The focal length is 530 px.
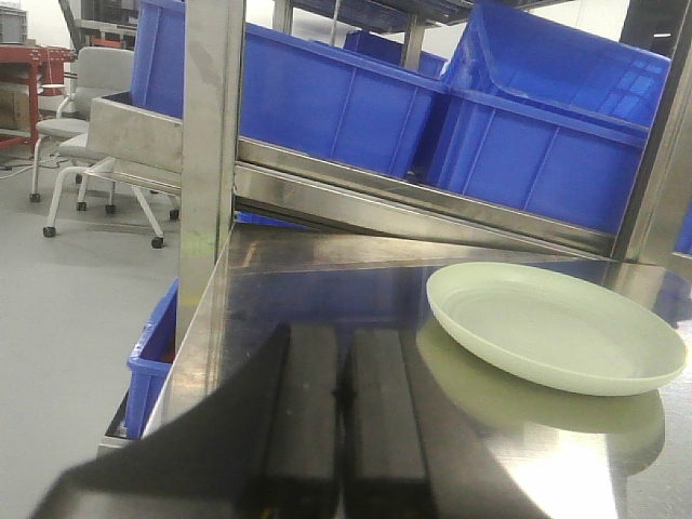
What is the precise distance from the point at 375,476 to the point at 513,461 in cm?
27.7

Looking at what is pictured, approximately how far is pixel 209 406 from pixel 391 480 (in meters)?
0.031

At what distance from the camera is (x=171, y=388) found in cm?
32.6

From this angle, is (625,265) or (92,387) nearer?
(625,265)

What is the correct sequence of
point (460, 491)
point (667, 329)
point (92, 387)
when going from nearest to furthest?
1. point (460, 491)
2. point (667, 329)
3. point (92, 387)

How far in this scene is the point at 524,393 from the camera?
383mm

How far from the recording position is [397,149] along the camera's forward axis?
2.747 feet

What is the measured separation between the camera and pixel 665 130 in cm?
70.5

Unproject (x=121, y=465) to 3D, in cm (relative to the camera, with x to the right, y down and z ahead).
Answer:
(-2.5, 2.7, 6.3)

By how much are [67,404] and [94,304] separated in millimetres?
601

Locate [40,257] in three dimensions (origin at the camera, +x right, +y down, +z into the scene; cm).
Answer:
(-127.7, 9.4, 236.0)

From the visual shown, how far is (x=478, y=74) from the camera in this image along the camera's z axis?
79.3cm

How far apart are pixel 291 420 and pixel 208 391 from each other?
0.870ft

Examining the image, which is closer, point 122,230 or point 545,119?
point 545,119

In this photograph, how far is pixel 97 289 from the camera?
2142 mm

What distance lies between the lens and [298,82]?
79.3cm

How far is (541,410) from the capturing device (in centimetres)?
36.4

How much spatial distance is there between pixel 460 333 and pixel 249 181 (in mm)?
370

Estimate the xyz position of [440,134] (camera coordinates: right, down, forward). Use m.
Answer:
(0.169, -0.159, 0.831)

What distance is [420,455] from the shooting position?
7.3 cm

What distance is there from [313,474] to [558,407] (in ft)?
1.159

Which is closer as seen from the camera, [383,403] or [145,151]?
[383,403]

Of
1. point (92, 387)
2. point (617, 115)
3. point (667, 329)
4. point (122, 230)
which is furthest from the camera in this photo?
point (122, 230)
